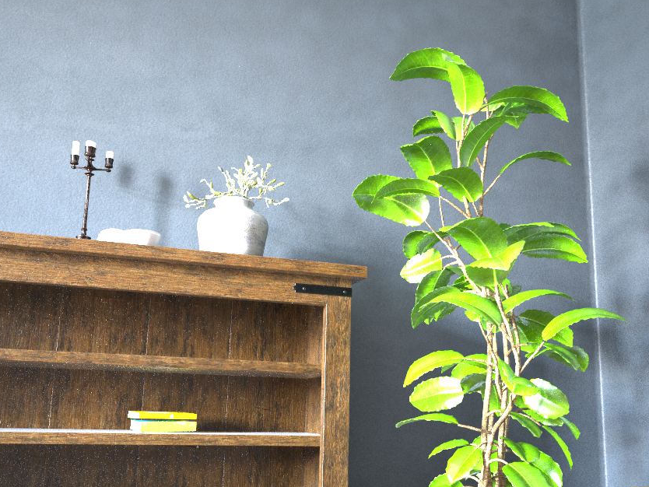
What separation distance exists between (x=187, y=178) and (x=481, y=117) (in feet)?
4.53

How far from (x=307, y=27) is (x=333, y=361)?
1.50m

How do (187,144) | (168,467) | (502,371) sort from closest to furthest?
(502,371) → (168,467) → (187,144)

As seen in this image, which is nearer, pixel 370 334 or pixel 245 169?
pixel 245 169

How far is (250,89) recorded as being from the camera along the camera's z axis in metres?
2.83

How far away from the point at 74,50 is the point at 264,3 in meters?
0.80

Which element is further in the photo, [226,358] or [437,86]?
[437,86]

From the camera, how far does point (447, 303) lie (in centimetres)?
217

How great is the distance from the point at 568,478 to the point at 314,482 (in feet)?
3.99

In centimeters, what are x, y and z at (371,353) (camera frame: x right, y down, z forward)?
(19, 44, 274)

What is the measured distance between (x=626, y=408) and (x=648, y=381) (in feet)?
0.55

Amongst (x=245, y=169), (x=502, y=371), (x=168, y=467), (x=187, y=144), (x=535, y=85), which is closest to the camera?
(x=502, y=371)

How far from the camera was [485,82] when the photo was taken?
3.22 m

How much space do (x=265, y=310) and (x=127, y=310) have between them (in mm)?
503

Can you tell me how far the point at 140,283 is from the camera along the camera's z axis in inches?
82.4

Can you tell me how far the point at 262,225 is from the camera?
2.35 metres

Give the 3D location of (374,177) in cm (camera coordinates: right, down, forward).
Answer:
(16, -21, 227)

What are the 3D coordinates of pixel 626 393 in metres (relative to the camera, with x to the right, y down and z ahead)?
(1.29, 0.64, 2.92)

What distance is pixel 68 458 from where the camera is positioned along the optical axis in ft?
7.42

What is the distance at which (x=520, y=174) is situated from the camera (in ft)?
10.4

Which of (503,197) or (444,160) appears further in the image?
(503,197)

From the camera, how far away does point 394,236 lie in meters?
2.89

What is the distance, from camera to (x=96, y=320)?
7.84 ft
